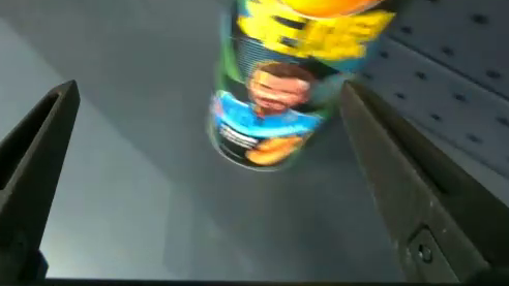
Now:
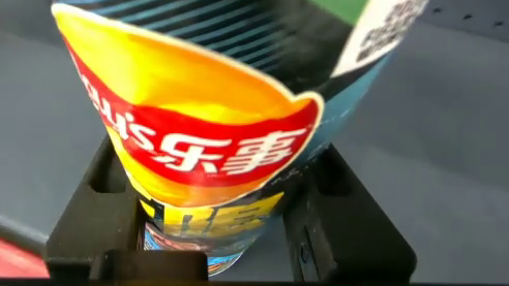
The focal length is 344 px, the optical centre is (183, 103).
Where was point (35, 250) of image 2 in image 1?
out of view
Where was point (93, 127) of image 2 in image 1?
out of view
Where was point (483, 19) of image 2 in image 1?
[490, 143]
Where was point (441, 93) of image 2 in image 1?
[374, 215]
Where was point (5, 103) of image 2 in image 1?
out of view
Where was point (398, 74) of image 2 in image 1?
[335, 172]
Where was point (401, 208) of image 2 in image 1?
out of view
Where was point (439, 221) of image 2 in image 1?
out of view
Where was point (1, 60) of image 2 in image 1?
out of view
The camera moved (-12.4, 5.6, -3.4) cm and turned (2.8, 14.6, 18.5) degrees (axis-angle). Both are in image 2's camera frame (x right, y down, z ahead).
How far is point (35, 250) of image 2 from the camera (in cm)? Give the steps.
Match in image 1: out of view, so can't triangulate
Depth: about 18.8 cm
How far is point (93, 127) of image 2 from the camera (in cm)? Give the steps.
Match in image 1: out of view, so can't triangulate
Depth: about 23.6 cm
